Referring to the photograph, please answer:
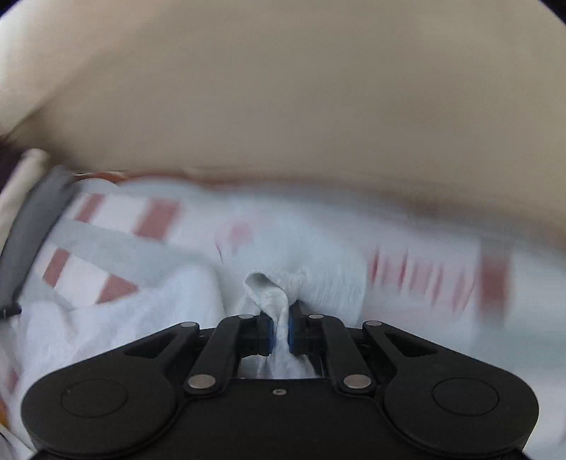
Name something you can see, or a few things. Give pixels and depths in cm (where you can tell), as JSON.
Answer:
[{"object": "white garment", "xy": [318, 255]}, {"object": "checked blanket", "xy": [106, 241], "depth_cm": 33.7}]

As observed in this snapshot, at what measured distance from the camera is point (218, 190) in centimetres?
33.7

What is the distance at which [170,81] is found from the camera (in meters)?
0.267

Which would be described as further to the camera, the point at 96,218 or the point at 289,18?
the point at 96,218

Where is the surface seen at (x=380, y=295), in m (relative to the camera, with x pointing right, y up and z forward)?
(0.091, -0.046, 0.216)

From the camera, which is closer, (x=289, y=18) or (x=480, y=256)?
(x=289, y=18)

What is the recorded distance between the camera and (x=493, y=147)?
0.198 metres

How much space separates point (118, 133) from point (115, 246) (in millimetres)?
215

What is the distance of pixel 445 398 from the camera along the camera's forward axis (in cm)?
4.3

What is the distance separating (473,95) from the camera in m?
0.165

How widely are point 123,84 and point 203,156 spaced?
17.8 cm

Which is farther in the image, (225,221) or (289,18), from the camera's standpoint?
(225,221)

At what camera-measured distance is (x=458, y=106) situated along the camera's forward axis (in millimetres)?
184

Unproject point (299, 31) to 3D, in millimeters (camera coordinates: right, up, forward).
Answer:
(20, 194, 181)

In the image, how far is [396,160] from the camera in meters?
0.273

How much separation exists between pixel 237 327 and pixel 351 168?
10.59 inches

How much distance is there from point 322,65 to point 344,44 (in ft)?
0.112

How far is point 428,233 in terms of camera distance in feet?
0.784
